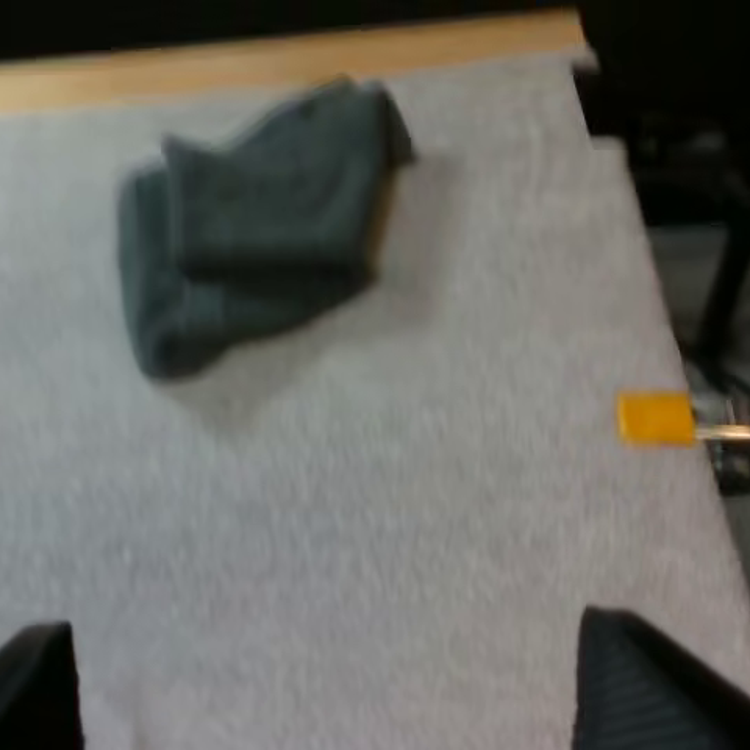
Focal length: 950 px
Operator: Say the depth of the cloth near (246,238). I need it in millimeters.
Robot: That's 532 millimeters.
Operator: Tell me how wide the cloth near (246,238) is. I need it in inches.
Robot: About 6.4 inches.
